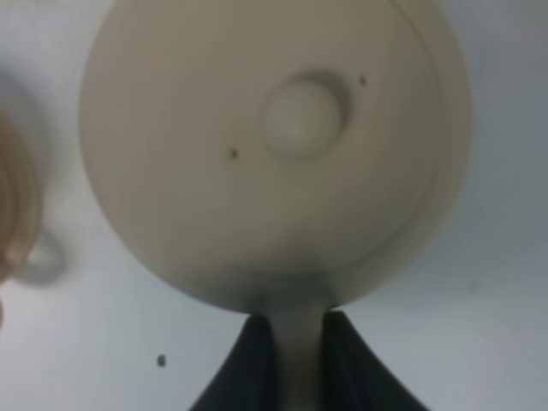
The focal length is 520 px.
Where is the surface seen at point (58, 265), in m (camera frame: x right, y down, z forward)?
(-0.072, 0.019, 0.174)

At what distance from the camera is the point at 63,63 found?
0.165 metres

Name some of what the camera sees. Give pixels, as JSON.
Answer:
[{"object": "handle", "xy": [299, 342]}]

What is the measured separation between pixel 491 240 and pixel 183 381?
11.9 centimetres

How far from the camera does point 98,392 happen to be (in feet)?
0.592

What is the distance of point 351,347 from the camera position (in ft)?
0.322

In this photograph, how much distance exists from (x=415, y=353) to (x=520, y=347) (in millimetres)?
39

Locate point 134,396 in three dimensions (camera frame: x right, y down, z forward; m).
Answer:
(-0.049, 0.066, 0.182)

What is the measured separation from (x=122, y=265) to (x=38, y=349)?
0.133 ft

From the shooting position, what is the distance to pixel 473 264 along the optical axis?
0.610 ft

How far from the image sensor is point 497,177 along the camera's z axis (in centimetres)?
18.1

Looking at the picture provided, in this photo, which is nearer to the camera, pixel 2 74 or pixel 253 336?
pixel 253 336

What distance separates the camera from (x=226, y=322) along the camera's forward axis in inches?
7.13

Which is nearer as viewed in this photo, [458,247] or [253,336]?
[253,336]

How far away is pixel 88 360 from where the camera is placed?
179 millimetres

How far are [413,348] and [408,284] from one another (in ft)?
0.078

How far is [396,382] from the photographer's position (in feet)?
0.286

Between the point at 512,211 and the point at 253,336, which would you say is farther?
the point at 512,211
